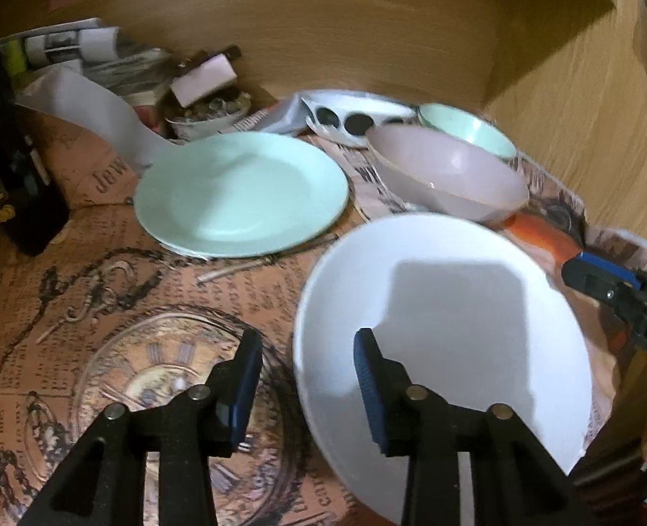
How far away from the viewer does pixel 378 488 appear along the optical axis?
3.48 inches

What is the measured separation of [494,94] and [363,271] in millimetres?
462

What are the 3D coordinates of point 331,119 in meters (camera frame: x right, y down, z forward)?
(0.010, -0.158, 0.296)

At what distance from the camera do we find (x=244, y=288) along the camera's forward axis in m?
0.180

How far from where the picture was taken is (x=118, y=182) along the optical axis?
0.209m

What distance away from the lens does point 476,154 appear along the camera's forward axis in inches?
10.65

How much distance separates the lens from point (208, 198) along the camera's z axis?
0.235 m

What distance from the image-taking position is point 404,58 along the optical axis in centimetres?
35.0

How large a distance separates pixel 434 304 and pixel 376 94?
1.166 feet

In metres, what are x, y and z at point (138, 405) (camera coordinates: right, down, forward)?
(-0.095, 0.075, 0.117)

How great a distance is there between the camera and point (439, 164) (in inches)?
11.25

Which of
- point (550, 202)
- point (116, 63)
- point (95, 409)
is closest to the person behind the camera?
point (95, 409)

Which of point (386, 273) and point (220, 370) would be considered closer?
point (220, 370)

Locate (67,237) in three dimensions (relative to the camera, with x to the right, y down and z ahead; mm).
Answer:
(-228, -23, 186)

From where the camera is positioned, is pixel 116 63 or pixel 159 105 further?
pixel 159 105

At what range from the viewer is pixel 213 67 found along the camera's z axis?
25.3 cm

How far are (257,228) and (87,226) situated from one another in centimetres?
16.0

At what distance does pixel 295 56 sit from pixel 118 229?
31.2 cm

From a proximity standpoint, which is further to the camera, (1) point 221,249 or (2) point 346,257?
(1) point 221,249

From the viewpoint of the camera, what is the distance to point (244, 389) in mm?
81

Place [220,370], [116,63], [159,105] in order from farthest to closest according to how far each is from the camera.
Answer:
[159,105]
[116,63]
[220,370]

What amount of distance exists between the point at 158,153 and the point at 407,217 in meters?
0.253

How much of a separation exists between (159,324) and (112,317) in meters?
0.037
